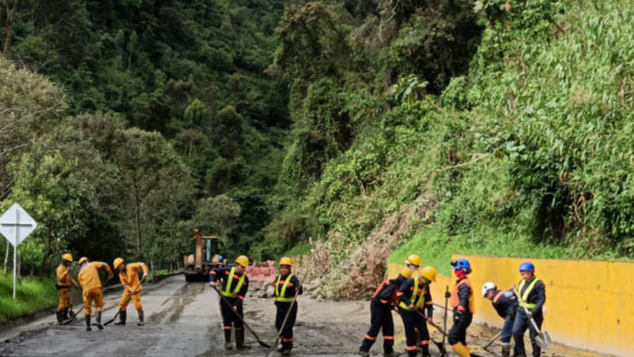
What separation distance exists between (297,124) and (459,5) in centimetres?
1789

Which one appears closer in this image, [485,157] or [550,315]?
[550,315]

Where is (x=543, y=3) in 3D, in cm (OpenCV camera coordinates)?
(715, -553, 2408)

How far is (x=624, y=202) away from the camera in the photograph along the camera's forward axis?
518 inches

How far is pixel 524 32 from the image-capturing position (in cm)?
2394

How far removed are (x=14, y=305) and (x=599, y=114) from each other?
15.8 meters

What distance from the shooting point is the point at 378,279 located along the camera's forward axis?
2648 centimetres

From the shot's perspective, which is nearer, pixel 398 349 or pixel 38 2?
pixel 398 349

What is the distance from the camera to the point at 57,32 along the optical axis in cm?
6681

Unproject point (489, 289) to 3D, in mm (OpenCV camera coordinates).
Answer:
(2835, 1822, 12500)

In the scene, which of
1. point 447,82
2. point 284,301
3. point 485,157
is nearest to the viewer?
point 284,301

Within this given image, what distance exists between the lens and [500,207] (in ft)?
62.8

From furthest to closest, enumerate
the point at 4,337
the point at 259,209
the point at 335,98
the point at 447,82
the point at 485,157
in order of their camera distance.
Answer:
the point at 259,209 > the point at 335,98 > the point at 447,82 > the point at 485,157 > the point at 4,337

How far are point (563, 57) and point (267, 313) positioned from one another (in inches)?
468

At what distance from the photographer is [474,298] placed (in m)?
17.5

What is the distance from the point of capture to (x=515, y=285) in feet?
44.2

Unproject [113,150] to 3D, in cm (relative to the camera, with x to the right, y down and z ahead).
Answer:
(-1353, -184, 5069)

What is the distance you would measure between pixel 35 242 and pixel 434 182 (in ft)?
48.2

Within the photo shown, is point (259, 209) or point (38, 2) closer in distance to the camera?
point (38, 2)

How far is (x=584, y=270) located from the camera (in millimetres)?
12555

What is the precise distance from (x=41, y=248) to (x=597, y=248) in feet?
65.9

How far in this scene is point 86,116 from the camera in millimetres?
48344

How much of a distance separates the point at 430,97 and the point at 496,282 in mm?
16600
